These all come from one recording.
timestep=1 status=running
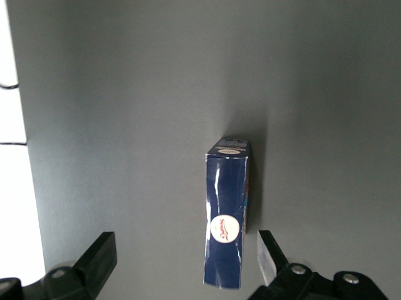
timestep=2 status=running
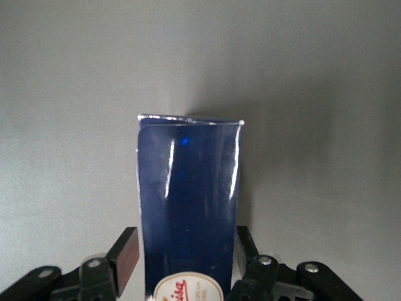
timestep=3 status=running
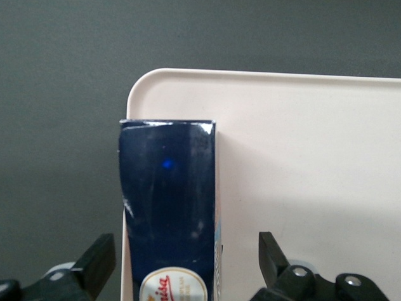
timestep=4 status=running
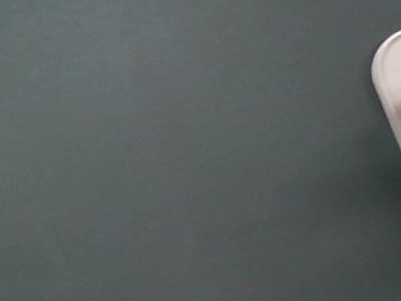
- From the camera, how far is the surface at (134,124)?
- 47.9 centimeters from the camera.
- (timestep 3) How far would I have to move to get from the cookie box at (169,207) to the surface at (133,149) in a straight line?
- 3.7 centimeters or so.
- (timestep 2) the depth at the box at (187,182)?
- Looks like 10.2 centimeters.
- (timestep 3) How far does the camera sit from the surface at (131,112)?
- The depth is 22.1 centimeters.
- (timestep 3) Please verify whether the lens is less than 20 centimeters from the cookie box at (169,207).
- Yep.
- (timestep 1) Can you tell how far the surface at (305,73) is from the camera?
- It's about 31.0 centimeters away.
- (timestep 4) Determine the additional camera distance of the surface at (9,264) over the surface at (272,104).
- The surface at (9,264) is 7.1 centimeters farther back.
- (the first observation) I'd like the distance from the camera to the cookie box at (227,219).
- The cookie box at (227,219) sits about 23.2 centimeters away.
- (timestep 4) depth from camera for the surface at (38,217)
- The surface at (38,217) sits about 51.0 centimeters away.
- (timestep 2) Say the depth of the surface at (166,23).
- It's about 20.0 centimeters away.
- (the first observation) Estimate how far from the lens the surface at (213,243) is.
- Depth: 24.0 centimeters.
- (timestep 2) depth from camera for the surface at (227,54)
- It's roughly 20.1 centimeters from the lens.
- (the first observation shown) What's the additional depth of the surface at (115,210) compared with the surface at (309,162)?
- About 7.1 centimeters further away.
